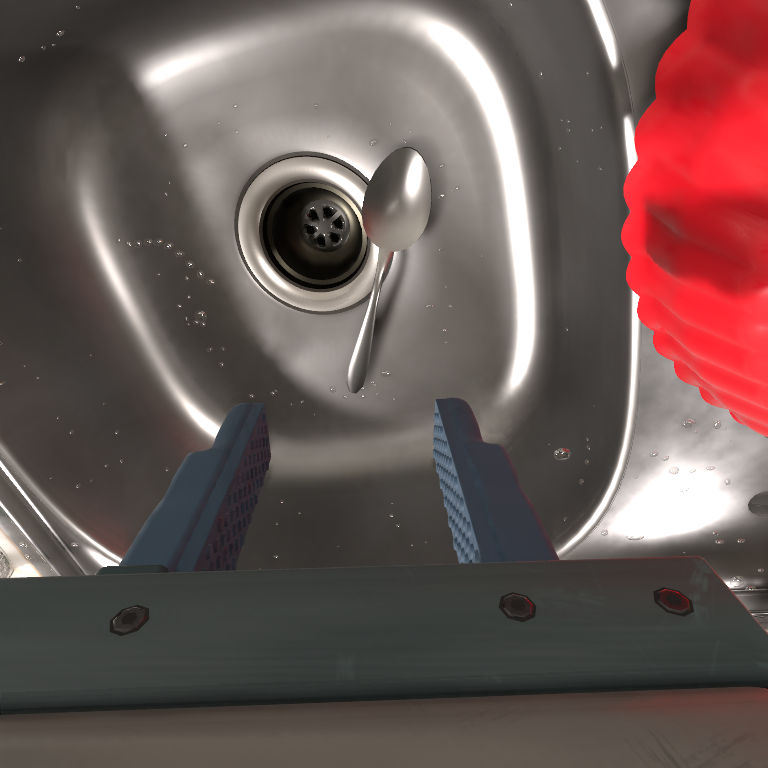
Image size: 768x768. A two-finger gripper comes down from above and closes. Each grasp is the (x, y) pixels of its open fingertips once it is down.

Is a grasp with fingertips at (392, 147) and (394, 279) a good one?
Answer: No

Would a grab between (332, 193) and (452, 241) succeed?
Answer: Yes

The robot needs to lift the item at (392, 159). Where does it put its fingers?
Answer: [[355, 281], [399, 288]]

